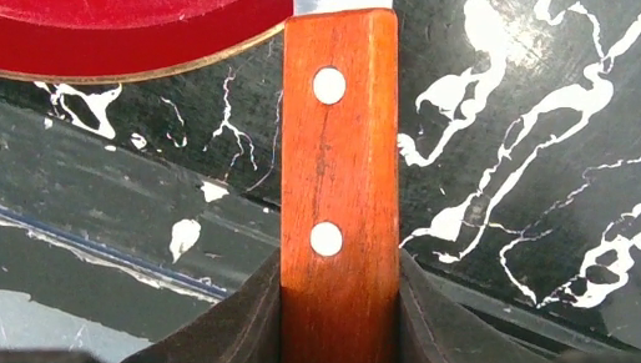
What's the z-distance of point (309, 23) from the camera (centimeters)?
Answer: The distance from the camera to point (309, 23) is 11.1 centimeters.
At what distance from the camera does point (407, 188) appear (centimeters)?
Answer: Point (407, 188) has a depth from the camera of 22.6 centimeters.
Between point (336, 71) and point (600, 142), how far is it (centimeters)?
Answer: The estimated distance from point (336, 71) to point (600, 142) is 13.9 centimeters.
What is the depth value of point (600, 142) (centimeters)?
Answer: Seen from the camera, point (600, 142) lies at a depth of 20.2 centimeters.
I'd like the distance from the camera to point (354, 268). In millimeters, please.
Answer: From the viewpoint of this photo, point (354, 268) is 109 millimeters away.
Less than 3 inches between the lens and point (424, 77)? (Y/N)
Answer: N
